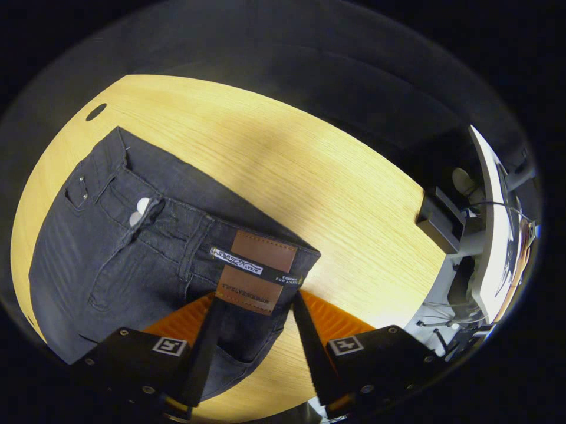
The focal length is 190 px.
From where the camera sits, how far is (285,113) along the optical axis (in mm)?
206

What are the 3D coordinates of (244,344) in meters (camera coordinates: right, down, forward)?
(-0.027, 0.125, 0.118)

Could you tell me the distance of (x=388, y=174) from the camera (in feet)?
0.648

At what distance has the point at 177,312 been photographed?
92 millimetres

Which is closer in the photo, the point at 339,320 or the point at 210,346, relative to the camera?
the point at 210,346

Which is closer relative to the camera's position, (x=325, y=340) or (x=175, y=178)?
(x=325, y=340)

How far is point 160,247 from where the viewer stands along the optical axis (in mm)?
133

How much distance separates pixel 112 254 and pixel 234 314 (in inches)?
5.19

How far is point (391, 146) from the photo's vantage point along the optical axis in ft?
0.747

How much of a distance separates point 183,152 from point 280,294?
18.2 cm

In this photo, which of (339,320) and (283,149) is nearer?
(339,320)

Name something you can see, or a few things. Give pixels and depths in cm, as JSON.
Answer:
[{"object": "wooden table", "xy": [324, 177], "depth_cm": 18.4}, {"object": "black jeans", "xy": [135, 247], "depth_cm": 12.9}]

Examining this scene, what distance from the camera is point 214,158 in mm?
175

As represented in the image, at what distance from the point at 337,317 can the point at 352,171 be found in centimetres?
15.8

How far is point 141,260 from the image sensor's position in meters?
0.127

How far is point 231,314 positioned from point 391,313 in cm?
16.5

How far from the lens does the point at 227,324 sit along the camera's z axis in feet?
0.397

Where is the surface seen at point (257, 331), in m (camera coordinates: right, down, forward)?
(-0.016, 0.108, 0.122)
